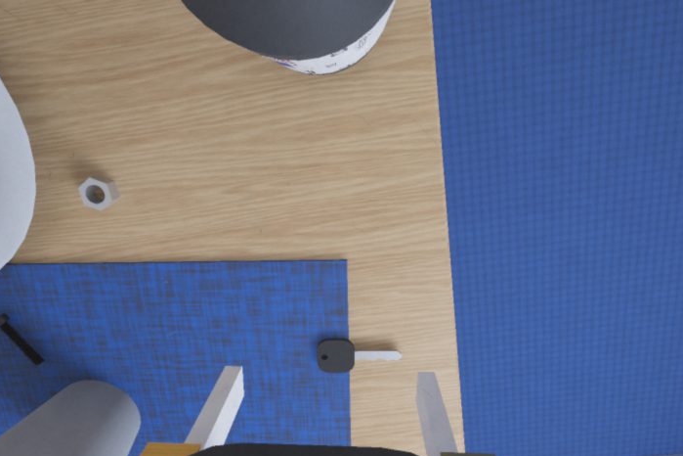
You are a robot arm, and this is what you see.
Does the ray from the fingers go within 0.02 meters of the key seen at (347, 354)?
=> No.
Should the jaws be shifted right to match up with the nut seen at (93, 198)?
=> No.
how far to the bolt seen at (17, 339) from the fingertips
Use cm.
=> Around 21.0 centimeters, I'd say.
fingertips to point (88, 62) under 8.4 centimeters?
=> No.
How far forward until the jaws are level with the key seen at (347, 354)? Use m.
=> The key seen at (347, 354) is 0.076 meters ahead.
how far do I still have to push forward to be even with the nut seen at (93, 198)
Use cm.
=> Approximately 7.1 centimeters.
